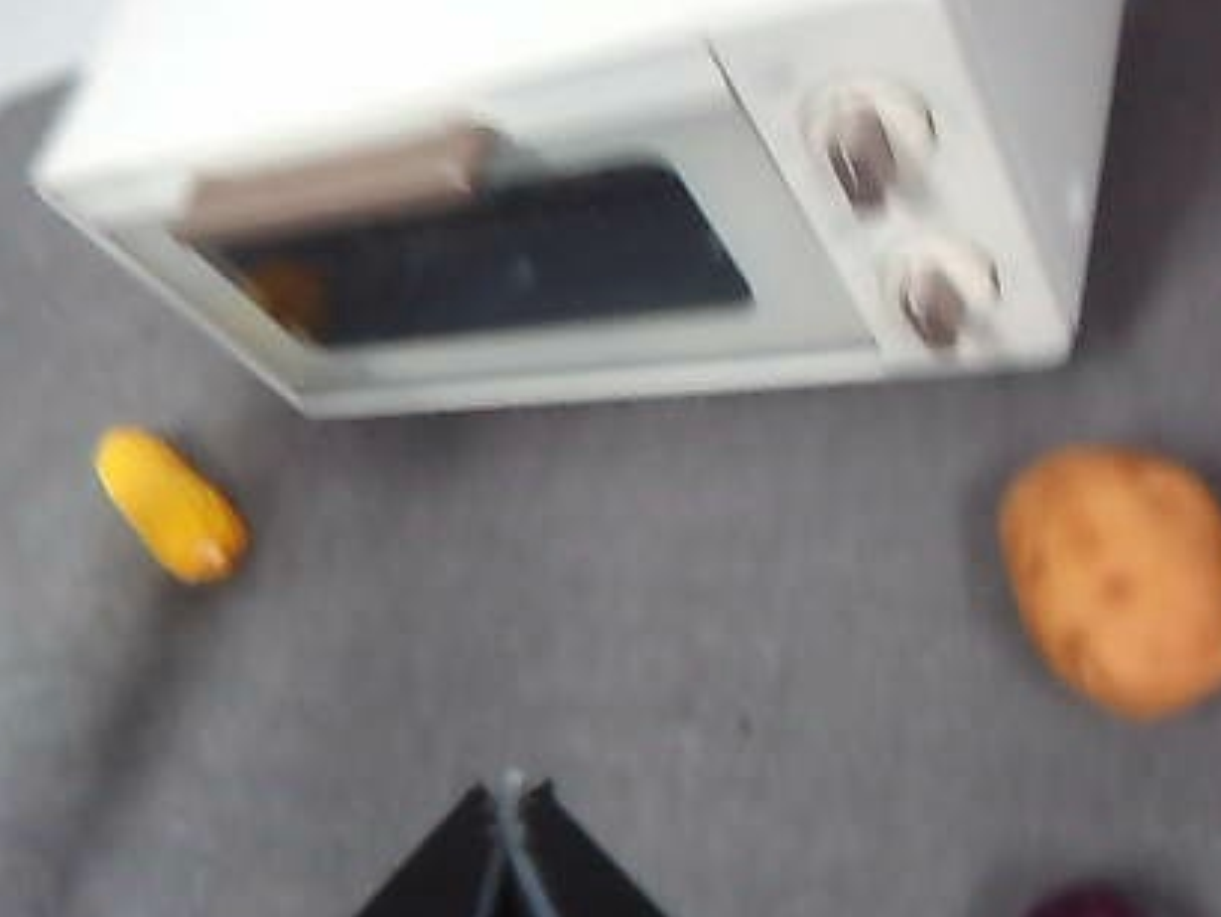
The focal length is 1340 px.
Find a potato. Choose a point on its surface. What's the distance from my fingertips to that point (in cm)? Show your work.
Where the fingertips would meet: at (516, 816), depth ≈ 13.4 cm
Potato: at (1121, 546), depth ≈ 39.5 cm
Forward = object depth - fingertip depth = 39.5 - 13.4 = 26.1 cm
Right of the fingertips ≈ 17.7 cm
Down from the fingertips ≈ -2.9 cm
Straight-line distance = √(forward² + right² + down²) = √(26.1² + 17.7² + (-2.9)²) = 31.7 cm
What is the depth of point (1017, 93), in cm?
39.7
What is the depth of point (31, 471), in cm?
80.3
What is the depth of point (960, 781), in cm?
44.4
